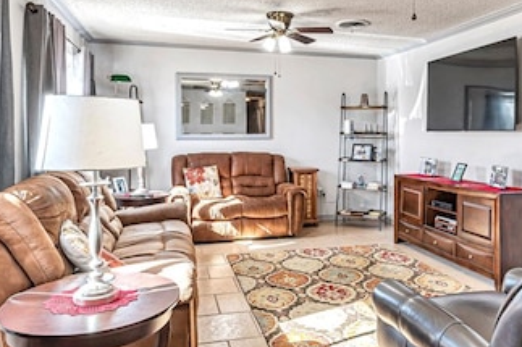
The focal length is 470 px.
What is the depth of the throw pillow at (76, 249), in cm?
241.2
